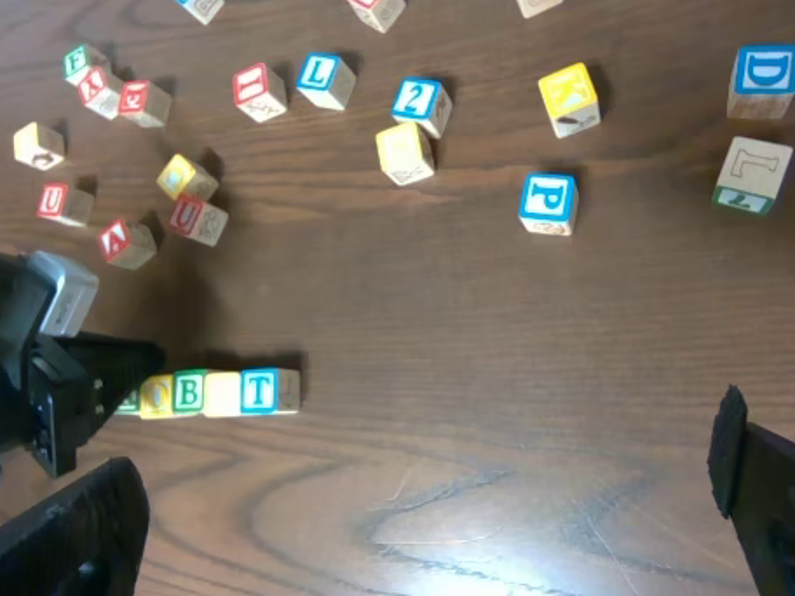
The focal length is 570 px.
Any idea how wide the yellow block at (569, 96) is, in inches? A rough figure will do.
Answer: 1 inch
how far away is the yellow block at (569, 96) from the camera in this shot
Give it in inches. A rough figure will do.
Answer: 14 inches
